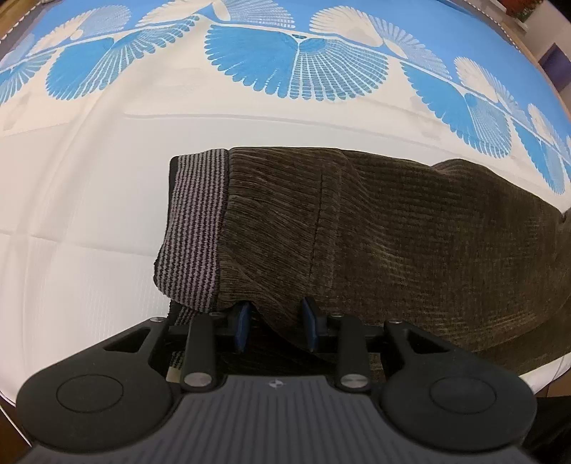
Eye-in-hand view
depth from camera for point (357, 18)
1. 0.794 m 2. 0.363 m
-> 2. 0.363 m
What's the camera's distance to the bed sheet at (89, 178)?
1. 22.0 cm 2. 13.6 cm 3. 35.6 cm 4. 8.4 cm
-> 1. 22.0 cm
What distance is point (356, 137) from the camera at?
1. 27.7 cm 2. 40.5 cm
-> 1. 27.7 cm
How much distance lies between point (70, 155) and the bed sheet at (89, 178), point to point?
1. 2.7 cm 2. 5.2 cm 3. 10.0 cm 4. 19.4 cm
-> 2. 5.2 cm
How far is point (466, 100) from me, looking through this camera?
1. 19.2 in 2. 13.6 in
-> 2. 13.6 in
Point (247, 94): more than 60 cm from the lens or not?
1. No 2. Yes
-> 1. No
